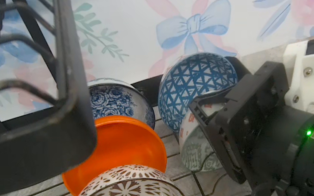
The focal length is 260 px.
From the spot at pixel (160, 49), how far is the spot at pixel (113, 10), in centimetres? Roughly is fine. 10
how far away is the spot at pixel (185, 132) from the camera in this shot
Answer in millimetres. 318
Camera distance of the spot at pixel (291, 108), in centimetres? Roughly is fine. 18
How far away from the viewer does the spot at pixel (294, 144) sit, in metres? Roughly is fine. 0.16
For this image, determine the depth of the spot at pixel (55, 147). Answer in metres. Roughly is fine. 0.07
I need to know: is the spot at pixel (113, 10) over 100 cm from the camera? nope
